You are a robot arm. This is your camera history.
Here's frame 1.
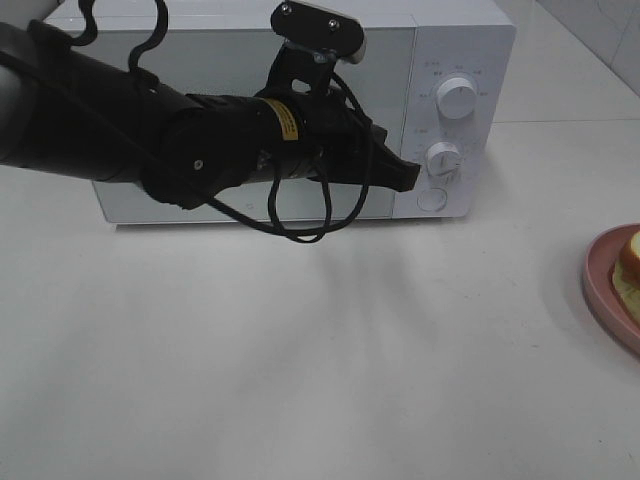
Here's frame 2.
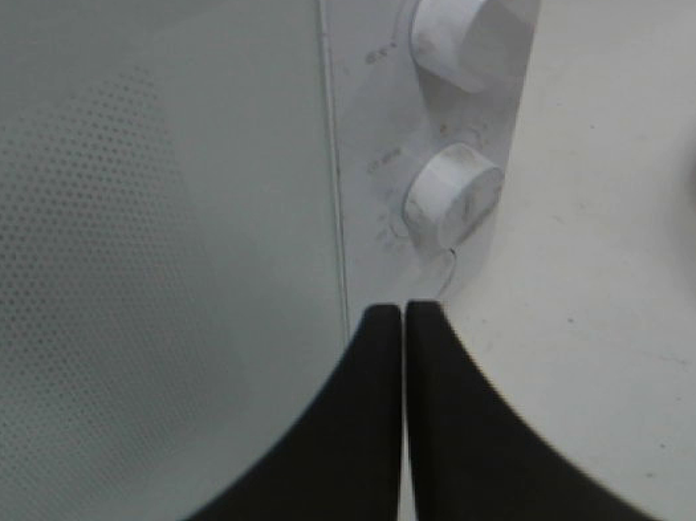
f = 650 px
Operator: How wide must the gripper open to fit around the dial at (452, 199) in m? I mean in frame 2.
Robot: 0.044 metres
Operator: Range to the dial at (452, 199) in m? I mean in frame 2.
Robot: 0.238 metres
